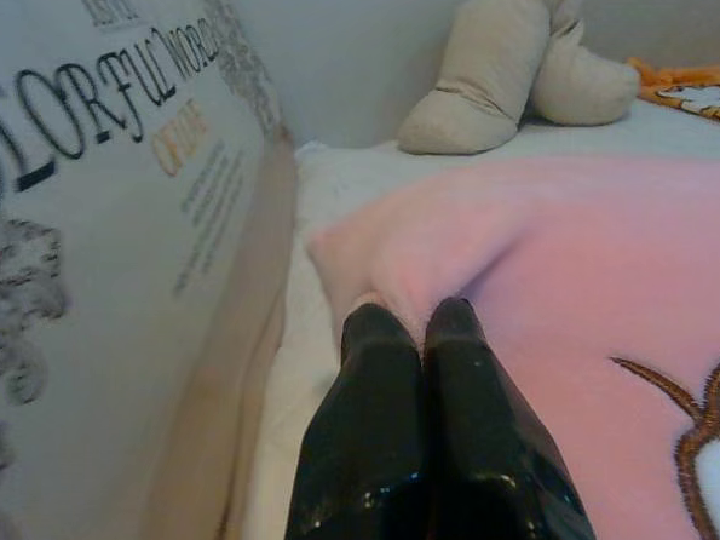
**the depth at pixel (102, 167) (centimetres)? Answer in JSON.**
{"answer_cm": 35.5}

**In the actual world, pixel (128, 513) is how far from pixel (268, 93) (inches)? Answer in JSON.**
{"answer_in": 34.5}

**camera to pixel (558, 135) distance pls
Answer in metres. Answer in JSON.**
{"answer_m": 0.966}

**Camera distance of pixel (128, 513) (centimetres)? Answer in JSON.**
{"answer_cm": 29.2}

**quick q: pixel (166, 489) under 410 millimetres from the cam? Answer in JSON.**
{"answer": true}

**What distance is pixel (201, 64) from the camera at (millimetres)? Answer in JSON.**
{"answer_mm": 667}

